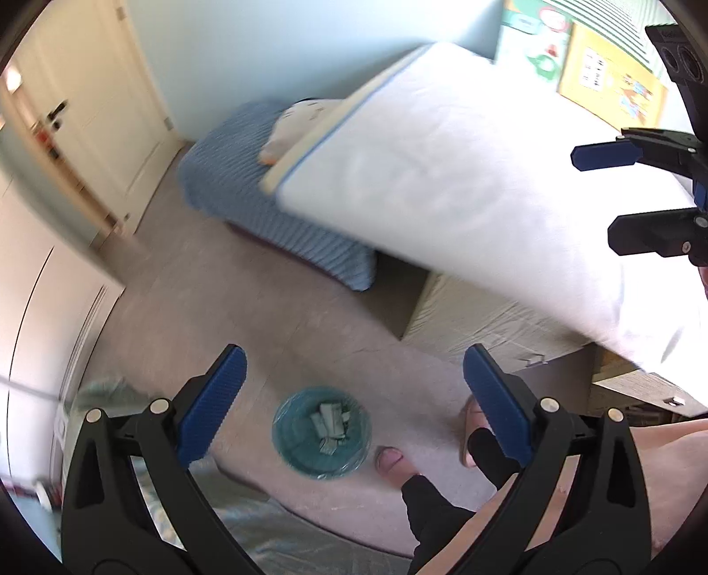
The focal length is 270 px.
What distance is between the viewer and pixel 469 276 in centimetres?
23.4

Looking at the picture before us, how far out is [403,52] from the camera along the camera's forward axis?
2.014ft

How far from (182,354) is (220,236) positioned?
590 millimetres

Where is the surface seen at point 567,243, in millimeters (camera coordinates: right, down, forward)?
(217, -40, 213)

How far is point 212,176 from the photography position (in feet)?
2.42

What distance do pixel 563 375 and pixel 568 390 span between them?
0.08 meters

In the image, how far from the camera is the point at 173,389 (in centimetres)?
88.0

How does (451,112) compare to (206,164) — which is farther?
(206,164)

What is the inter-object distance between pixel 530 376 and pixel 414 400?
1.566 feet

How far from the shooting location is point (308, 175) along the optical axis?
259 millimetres

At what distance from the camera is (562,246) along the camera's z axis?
0.21 m

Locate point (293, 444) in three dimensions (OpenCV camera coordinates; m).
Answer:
(-0.202, 0.529, 0.759)

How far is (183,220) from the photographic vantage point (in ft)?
4.14

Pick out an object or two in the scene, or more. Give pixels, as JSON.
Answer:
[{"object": "teal bin", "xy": [322, 431]}, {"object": "blue quilted bed", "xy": [266, 199]}]

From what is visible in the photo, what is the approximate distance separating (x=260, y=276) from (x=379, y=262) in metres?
0.51

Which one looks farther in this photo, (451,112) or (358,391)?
(358,391)

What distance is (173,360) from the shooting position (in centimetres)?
93.6

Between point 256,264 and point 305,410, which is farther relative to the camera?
point 256,264
